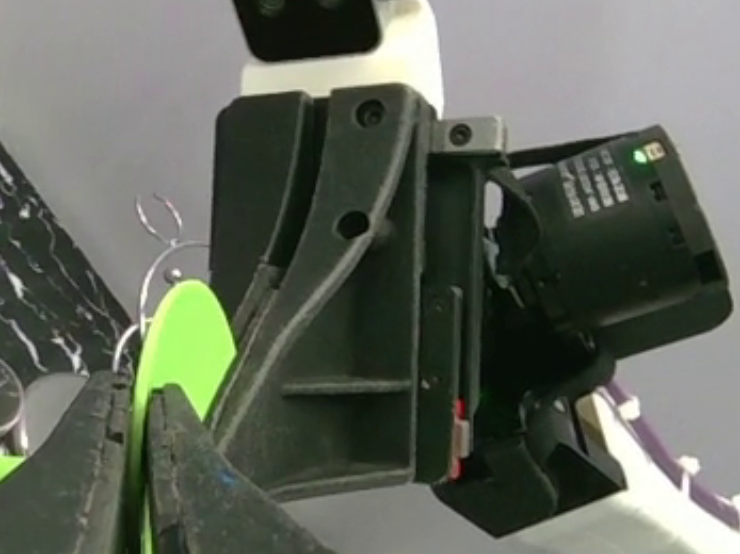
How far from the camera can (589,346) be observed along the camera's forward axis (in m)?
0.33

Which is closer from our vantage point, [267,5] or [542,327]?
[267,5]

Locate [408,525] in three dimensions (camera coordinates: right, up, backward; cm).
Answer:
(3.3, -24.7, -94.7)

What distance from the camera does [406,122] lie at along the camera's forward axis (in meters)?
0.24

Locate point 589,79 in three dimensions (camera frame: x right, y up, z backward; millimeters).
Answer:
(160, 150, -760)

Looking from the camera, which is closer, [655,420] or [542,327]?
[542,327]

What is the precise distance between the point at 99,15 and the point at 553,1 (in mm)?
443

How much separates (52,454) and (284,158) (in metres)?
0.15

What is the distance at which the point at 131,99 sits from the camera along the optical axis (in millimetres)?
924

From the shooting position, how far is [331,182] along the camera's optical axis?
232 millimetres

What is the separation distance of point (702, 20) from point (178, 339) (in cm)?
64.9

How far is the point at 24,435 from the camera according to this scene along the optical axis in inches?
29.14

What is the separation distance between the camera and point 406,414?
0.23m

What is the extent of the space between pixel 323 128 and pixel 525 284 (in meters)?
0.10

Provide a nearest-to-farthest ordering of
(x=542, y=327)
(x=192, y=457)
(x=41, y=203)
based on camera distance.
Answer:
(x=192, y=457) → (x=542, y=327) → (x=41, y=203)

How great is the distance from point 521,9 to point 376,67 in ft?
1.73

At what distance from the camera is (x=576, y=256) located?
0.31 m

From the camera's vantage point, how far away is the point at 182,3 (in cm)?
87.3

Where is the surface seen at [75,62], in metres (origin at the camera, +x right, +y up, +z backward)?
(-0.310, 0.228, -0.939)

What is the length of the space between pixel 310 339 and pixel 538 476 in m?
0.15

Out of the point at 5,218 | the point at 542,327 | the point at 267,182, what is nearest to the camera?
the point at 267,182

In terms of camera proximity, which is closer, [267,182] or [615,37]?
[267,182]

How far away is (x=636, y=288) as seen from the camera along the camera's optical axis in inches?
12.11
